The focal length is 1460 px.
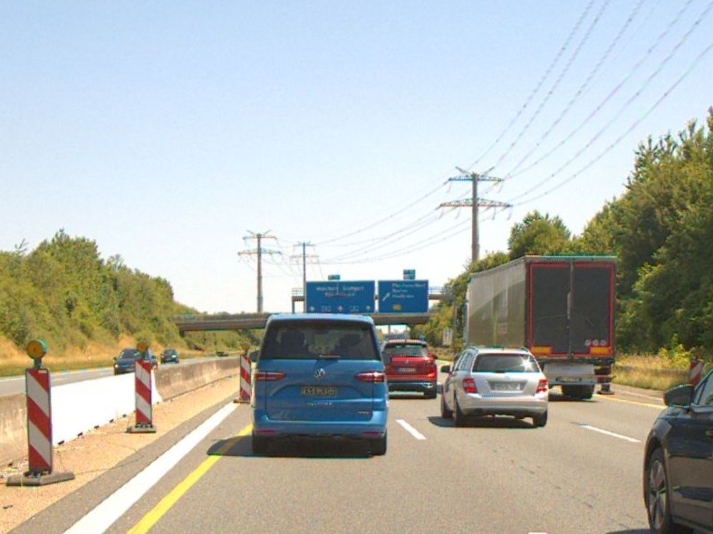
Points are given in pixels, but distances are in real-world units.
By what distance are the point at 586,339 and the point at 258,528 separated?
29.0m

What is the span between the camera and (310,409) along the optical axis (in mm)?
19454

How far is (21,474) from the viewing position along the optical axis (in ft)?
55.1

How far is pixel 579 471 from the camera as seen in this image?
1774 centimetres

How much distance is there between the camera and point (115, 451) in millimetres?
20263

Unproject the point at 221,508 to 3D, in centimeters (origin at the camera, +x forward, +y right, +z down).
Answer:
(1340, -124, 212)

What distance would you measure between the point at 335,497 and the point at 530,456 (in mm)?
6163

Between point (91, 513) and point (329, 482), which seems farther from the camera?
point (329, 482)

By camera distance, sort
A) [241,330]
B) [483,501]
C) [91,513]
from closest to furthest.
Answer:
[91,513] → [483,501] → [241,330]

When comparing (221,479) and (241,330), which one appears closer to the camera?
(221,479)

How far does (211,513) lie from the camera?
1303 cm

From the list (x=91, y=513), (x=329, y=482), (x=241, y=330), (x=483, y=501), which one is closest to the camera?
(x=91, y=513)

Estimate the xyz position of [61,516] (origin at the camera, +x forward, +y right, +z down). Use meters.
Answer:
(12.67, -2.58, 2.07)

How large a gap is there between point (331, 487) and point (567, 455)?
5.38 metres

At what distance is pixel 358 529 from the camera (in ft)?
39.3

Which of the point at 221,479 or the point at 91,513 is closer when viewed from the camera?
the point at 91,513

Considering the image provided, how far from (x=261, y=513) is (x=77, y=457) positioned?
7059 millimetres

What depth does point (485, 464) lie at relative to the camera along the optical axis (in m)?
18.5

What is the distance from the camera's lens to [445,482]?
635 inches

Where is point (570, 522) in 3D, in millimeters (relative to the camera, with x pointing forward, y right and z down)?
(12575, 1849, 2108)

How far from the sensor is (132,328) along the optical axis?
24.4 metres

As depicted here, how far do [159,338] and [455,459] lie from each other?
717cm

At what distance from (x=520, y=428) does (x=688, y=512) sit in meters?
16.0
